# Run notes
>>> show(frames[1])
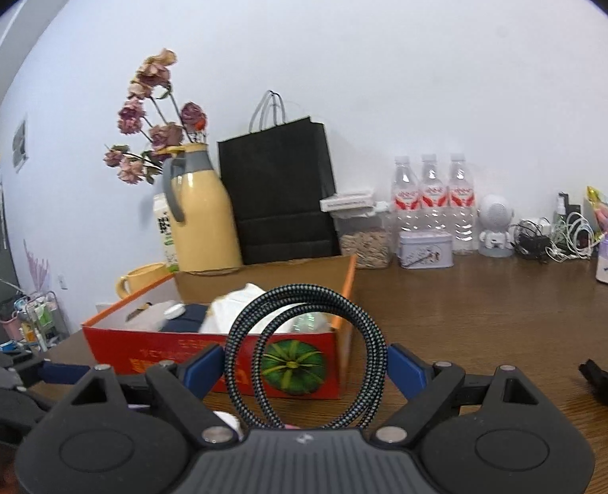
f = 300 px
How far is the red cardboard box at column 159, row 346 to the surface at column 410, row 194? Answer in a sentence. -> The estimated distance from the surface at column 410, row 194 to the red cardboard box at column 159, row 346 is 0.550 m.
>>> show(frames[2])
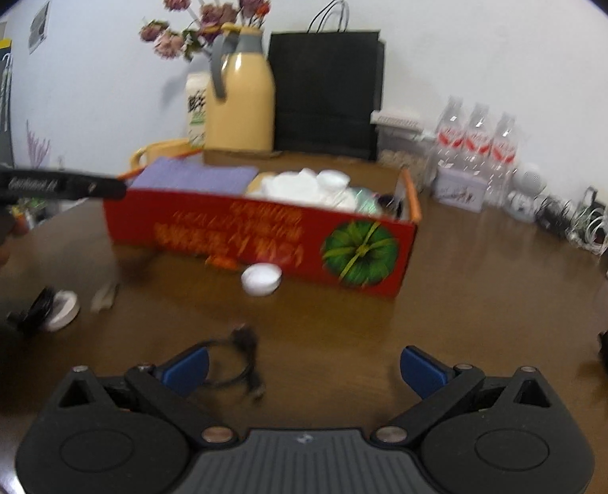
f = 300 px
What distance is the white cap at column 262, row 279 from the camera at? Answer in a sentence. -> The white cap at column 262, row 279 sits 0.235 m from the camera.
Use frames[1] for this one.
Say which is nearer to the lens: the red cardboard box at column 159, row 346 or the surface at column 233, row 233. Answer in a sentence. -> Weighing the red cardboard box at column 159, row 346 against the surface at column 233, row 233 for camera distance, the nearer is the red cardboard box at column 159, row 346.
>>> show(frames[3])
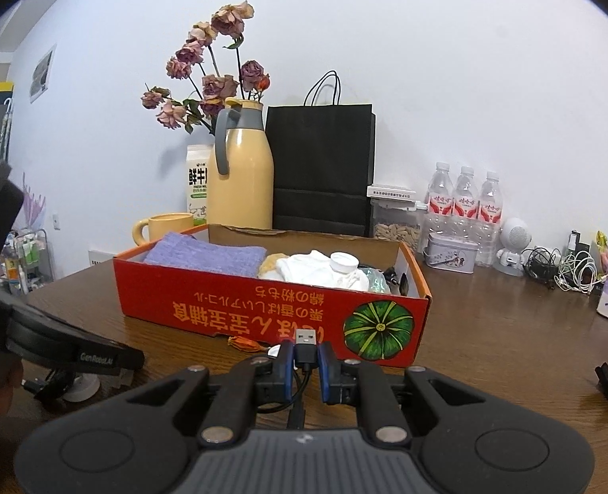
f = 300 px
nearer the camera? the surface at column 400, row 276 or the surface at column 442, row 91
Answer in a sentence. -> Of the surface at column 400, row 276 and the surface at column 442, row 91, the one in front from the camera's view is the surface at column 400, row 276.
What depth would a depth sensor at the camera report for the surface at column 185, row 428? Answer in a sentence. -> Judging by eye, the surface at column 185, row 428 is 0.060 m from the camera.
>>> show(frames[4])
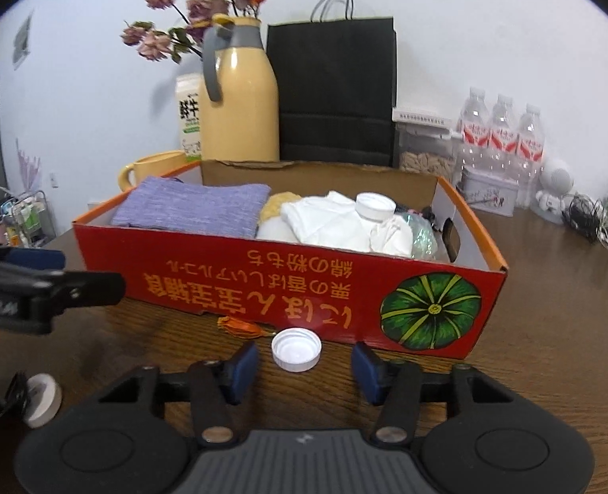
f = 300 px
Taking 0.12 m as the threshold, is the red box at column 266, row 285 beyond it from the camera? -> Yep
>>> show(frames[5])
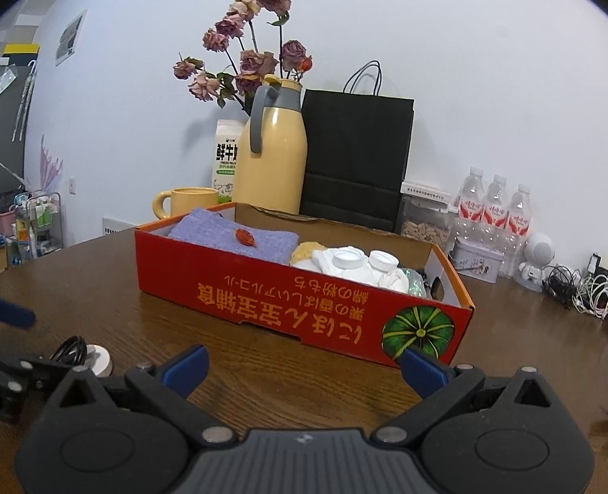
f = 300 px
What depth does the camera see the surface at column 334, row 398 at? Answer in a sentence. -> The camera is separated from the surface at column 334, row 398 by 0.191 m.
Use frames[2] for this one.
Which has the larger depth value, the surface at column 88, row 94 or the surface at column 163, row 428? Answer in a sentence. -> Looking at the surface at column 88, row 94 and the surface at column 163, row 428, the one further back is the surface at column 88, row 94.
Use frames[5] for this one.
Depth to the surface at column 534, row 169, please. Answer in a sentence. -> The distance from the camera to the surface at column 534, row 169 is 0.537 m.
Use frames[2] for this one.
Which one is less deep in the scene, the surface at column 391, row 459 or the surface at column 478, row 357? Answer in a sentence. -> Checking the surface at column 391, row 459 against the surface at column 478, row 357, the one with less depth is the surface at column 391, row 459.
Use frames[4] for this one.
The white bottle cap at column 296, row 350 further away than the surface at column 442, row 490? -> Yep
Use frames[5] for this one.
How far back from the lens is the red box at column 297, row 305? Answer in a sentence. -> The red box at column 297, row 305 has a depth from the camera of 0.237 m.
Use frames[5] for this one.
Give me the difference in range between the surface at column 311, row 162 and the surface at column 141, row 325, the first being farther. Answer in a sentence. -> Relative to the surface at column 141, row 325, the surface at column 311, row 162 is further back by 0.411 m.
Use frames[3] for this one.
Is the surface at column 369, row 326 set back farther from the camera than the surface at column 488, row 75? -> Nope
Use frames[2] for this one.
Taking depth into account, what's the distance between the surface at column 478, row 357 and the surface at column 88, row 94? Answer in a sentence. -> The distance from the surface at column 478, row 357 to the surface at column 88, row 94 is 1.531 m.
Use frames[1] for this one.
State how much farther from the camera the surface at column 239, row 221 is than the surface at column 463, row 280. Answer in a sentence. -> From the viewpoint, the surface at column 239, row 221 is farther than the surface at column 463, row 280 by approximately 0.238 m.
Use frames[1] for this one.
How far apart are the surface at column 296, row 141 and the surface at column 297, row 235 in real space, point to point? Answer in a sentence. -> The distance from the surface at column 296, row 141 to the surface at column 297, row 235 is 0.200 m.
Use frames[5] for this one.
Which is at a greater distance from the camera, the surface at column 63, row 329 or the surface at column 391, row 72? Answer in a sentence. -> Of the surface at column 63, row 329 and the surface at column 391, row 72, the more distant from the viewpoint is the surface at column 391, row 72.
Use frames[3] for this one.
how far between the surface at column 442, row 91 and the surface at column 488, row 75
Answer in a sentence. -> The Euclidean distance from the surface at column 442, row 91 to the surface at column 488, row 75 measures 0.143 m.
